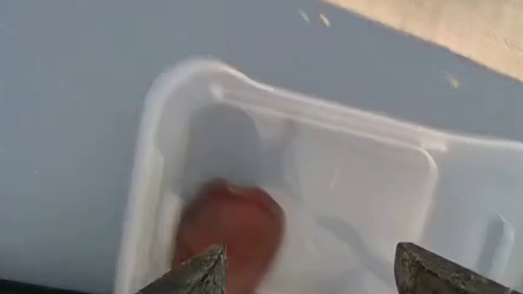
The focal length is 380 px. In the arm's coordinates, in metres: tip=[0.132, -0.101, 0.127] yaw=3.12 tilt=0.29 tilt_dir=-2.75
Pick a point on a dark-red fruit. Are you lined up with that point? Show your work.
Dark-red fruit: at (230, 236)
Where the gripper would land: (259, 191)
Gap right in the picture: about -0.017 m
Gap up in the picture: about -0.018 m
Picture right, in the arm's axes = (cos(yaw), sin(yaw)) = (cos(3.12), sin(3.12)) = (-1.000, 0.022)
Picture up, in the arm's axes = (-sin(yaw), cos(yaw)) = (-0.022, -1.000)
Move = gap right * picture right + gap up * picture up = -0.017 * (-1.000, 0.022) + (-0.018) * (-0.022, -1.000) = (0.017, 0.018) m
Target = tip + move = (0.132, -0.101) + (0.017, 0.018) = (0.149, -0.083) m
Distance to move = sqrt(0.017^2 + 0.018^2) = 0.025 m
Lined up (within 0.02 m)? 0.025 >= 0.02, so no
